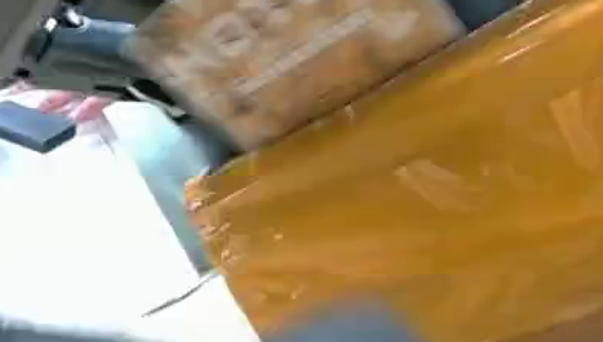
Which is the more faraway one, point (277, 165) or point (20, 182)?
Answer: point (20, 182)
is point (542, 128) further away than 3.3 inches from cam
Yes or no?
Answer: yes
Estimate the camera's range to point (471, 222). (in inches) Digits only.
Answer: 4.6
Find the distance between point (388, 250) and point (277, 165). (in inches) Digits only.
Answer: 1.1
Say which is more distant from the camera: point (29, 128) or point (388, 250).
Answer: point (29, 128)
In this picture, how far from the camera is point (408, 230) in inches? Digits only.
Answer: 4.9
Please compute the straight-line distance between point (542, 128) and point (408, 230). (in inches) Digits only.
Answer: 1.2
